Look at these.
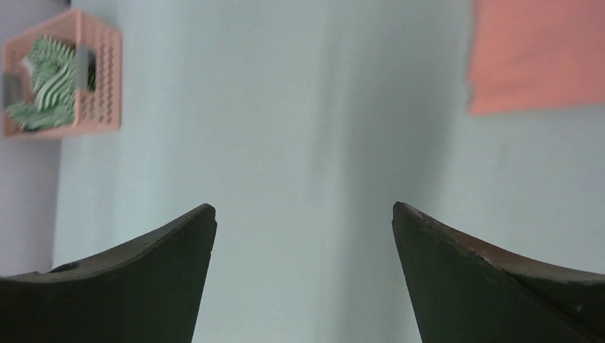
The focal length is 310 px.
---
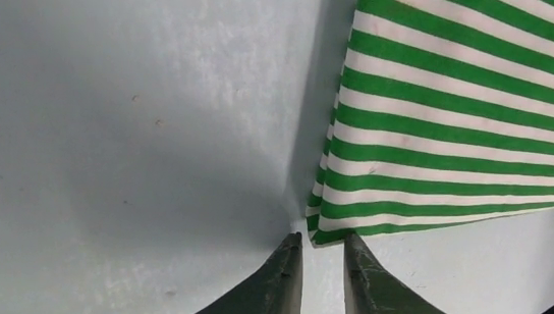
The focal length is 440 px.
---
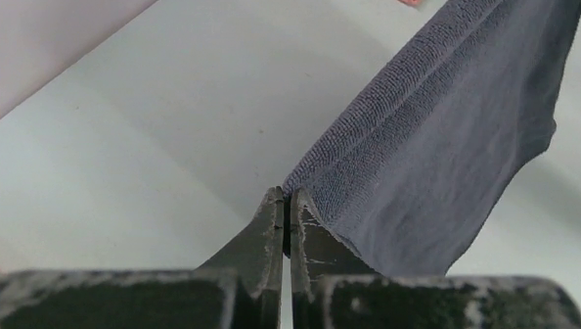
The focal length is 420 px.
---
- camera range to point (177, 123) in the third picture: 534 millimeters
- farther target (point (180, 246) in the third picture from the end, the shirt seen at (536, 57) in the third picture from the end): The shirt seen at (536, 57) in the third picture from the end
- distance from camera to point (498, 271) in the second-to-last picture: 246 millimeters
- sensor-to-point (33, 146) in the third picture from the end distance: 715 millimeters
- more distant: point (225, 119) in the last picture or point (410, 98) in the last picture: Point (225, 119) in the last picture
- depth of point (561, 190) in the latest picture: 539 millimeters
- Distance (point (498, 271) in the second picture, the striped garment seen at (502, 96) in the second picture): 140 millimeters
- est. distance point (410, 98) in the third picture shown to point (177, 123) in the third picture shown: 421 millimeters
